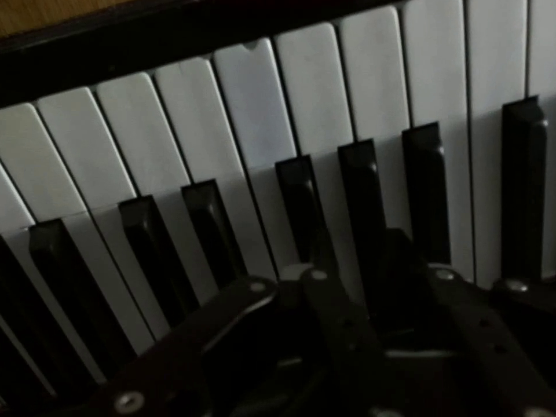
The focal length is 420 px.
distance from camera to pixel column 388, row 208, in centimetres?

19.1 centimetres

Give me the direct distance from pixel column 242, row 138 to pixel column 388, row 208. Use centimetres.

7.2 centimetres

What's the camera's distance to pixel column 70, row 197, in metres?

0.180 metres

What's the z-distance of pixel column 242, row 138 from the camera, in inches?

6.8 inches

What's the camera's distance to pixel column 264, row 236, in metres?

0.196 metres

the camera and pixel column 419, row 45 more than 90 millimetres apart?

yep

